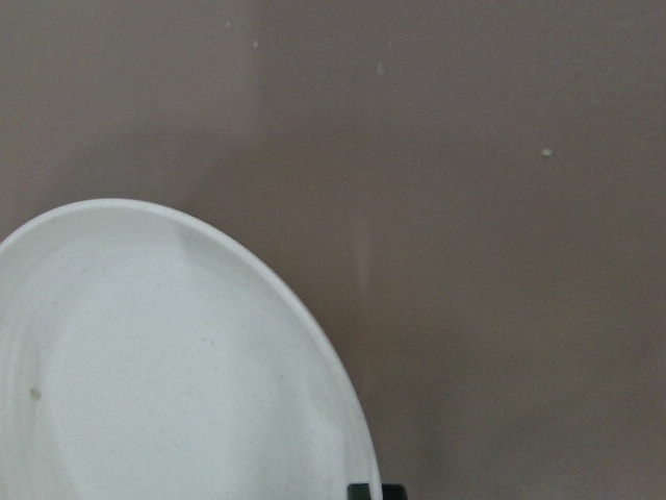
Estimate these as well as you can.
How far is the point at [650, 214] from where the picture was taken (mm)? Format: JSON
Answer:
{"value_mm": 163}
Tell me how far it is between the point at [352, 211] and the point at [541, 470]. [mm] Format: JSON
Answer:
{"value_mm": 129}
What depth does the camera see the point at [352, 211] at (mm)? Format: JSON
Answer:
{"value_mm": 195}
